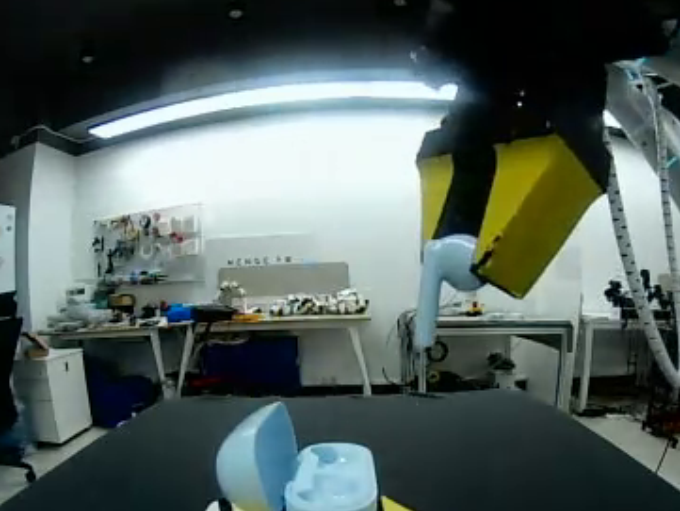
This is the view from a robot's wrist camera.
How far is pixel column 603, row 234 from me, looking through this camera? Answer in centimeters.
302.0
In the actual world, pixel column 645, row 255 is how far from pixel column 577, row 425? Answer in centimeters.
359.6
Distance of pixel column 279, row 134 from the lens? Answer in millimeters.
3337
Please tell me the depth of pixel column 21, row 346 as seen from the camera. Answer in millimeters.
2088
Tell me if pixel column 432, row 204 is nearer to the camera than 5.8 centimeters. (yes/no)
No
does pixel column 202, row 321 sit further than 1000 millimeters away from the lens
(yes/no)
Yes
